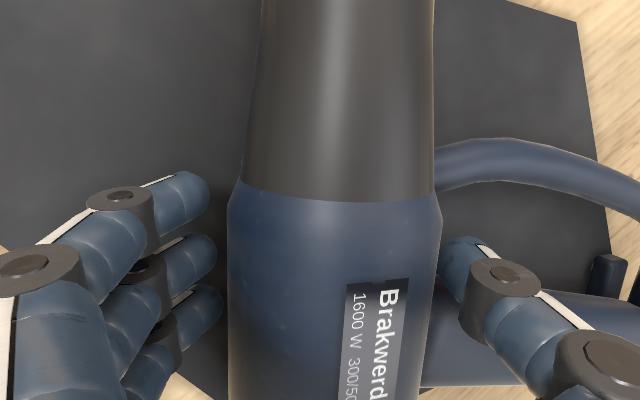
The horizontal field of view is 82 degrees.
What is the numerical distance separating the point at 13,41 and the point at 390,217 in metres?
0.133

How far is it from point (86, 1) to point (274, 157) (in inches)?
3.49

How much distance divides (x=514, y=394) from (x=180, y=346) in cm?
23.6

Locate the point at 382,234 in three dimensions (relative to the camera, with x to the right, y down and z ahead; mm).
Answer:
(16, 9, 94)

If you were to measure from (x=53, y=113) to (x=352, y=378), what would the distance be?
0.430ft

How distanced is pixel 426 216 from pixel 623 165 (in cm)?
20.1

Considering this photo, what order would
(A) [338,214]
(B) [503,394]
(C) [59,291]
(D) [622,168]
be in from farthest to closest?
(B) [503,394] > (D) [622,168] > (A) [338,214] > (C) [59,291]

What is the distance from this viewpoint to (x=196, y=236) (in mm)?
128

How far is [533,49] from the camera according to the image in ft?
0.576

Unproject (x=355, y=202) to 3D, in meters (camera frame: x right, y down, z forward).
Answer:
(0.009, 0.001, 0.093)

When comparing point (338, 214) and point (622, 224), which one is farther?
point (622, 224)

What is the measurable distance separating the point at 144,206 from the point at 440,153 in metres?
0.096

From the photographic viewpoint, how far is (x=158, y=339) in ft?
0.374

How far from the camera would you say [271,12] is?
0.098 meters

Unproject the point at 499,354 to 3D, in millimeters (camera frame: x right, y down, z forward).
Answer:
(49, 42, 99)

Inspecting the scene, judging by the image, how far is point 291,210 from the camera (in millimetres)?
95

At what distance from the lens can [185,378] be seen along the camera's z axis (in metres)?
0.167

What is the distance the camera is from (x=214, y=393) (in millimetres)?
173

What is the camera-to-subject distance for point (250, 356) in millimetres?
110

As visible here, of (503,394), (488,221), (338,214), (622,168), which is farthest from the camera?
(503,394)

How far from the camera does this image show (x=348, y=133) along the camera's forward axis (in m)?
0.091

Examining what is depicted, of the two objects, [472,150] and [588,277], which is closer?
[472,150]

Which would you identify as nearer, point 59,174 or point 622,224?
point 59,174
